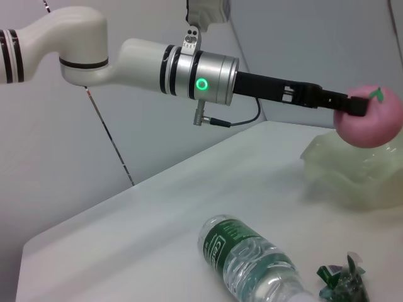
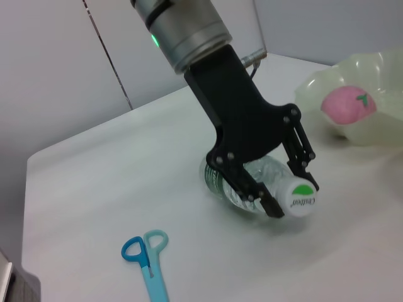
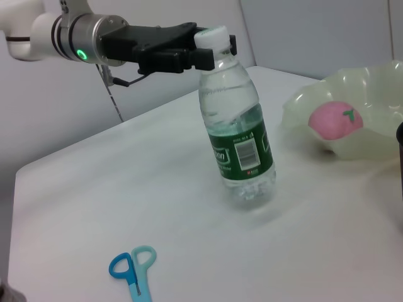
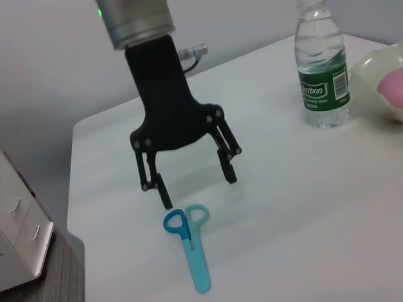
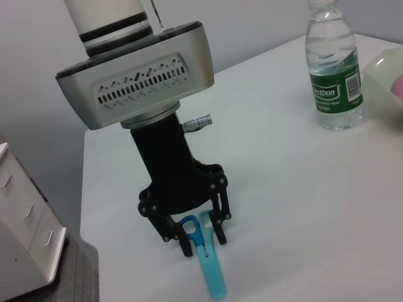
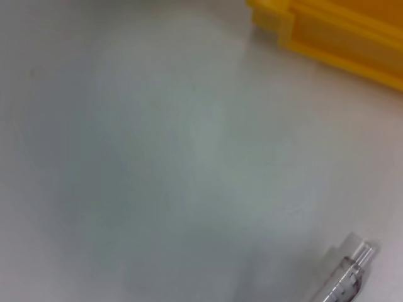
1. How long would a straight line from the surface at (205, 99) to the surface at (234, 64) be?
2.2 centimeters
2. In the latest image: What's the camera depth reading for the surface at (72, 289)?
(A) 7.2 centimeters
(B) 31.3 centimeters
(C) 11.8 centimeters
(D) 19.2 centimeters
D
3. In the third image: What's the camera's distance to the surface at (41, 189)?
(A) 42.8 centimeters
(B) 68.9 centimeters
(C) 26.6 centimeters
B
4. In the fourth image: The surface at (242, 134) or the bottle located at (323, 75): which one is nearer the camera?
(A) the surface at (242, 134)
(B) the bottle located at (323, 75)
B
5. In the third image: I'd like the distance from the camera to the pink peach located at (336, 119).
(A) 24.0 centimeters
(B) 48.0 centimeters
B
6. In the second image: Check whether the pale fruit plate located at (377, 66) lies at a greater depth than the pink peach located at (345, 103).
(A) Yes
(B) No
A
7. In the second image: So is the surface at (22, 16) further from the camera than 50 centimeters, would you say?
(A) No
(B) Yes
B
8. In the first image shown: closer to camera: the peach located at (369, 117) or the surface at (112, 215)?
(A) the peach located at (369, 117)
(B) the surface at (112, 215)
A
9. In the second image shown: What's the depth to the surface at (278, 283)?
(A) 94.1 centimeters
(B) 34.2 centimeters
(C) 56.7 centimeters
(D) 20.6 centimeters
B
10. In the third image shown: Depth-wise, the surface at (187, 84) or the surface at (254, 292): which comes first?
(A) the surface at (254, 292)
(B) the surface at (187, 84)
A
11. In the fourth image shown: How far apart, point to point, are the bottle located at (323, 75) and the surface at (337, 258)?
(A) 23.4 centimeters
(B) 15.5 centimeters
A
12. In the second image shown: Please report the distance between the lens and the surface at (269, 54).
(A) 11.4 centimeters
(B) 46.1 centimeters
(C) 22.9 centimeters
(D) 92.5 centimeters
D
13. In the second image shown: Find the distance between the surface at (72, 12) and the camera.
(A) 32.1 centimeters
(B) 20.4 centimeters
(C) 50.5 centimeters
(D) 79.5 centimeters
D
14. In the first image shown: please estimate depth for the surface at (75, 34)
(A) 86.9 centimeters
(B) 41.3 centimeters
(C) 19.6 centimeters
B
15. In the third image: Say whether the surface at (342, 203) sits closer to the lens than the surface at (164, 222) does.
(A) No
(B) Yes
B
